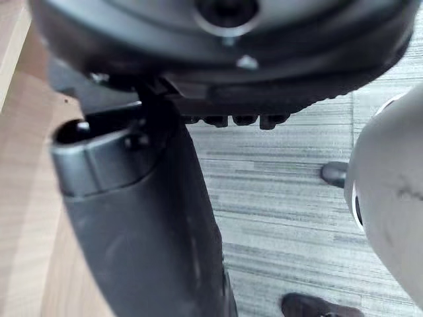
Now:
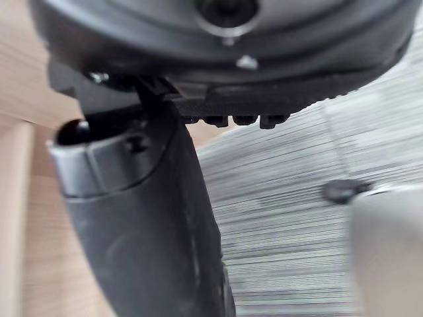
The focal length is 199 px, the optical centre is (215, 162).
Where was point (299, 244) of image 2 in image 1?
[283, 212]
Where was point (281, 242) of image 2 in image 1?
[265, 206]
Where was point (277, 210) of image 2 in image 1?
[270, 176]
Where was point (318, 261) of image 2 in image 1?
[294, 231]
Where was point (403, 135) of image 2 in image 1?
hidden
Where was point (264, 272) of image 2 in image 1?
[239, 229]
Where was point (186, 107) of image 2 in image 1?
on the gripper
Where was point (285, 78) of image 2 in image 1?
on the gripper
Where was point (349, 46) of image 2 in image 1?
on the gripper
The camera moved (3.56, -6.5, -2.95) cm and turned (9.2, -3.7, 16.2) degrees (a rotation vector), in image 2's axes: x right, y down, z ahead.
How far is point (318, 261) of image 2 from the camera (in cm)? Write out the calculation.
Same point in image 1: (294, 231)
Lens distortion: small
Without the rotation = (294, 231) rotated by (-9.2, 3.7, -16.2) degrees = (337, 242)
Disparity in x = 337 − 318 = 19 px
Pixels from centre = 337 − 215 = 122 px
Depth = (focal length × move right − pixels from centre × move ahead) / disparity = (199 × 3.56 − 122 × (-2.95)) / 19 = (708.44 − (-359.9)) / 19 = 1068.34 / 19 = 56.2 cm
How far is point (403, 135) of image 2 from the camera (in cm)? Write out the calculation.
Same point in image 1: hidden, so can't triangulate
Depth by eye ≈ 51.6 cm
